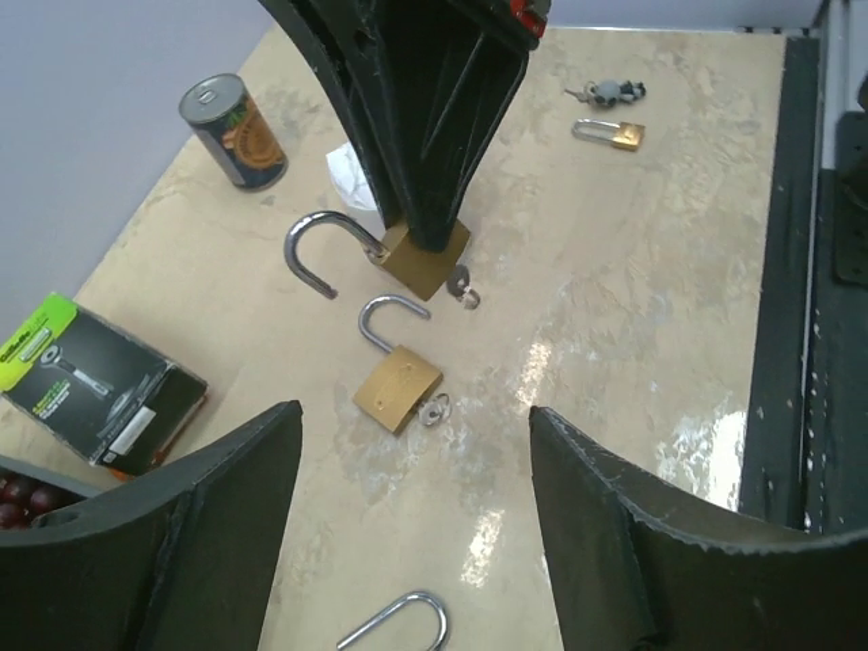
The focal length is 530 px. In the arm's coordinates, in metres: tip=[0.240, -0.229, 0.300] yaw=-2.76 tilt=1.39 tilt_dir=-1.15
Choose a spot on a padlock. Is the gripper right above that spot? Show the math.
Padlock: at (402, 380)
Going straight down, the gripper lands at: (517, 557)
Error right in the image ≈ -0.086 m
Error up in the image ≈ 0.143 m
Image right, in the arm's axes = (cos(yaw), sin(yaw)) = (cos(-2.76), sin(-2.76)) = (-0.928, -0.372)
Image up, in the arm's axes = (-sin(yaw), cos(yaw)) = (0.372, -0.928)
Move = error right · image right + error up · image up = -0.086 · (-0.928, -0.372) + 0.143 · (0.372, -0.928) = (0.133, -0.101) m
New position = tip + move = (0.240, -0.229) + (0.133, -0.101) = (0.373, -0.330) m
Distance to move = √(0.133² + (-0.101)²) = 0.167 m
Lined up (within 0.02 m)? 0.167 ≥ 0.02, so no
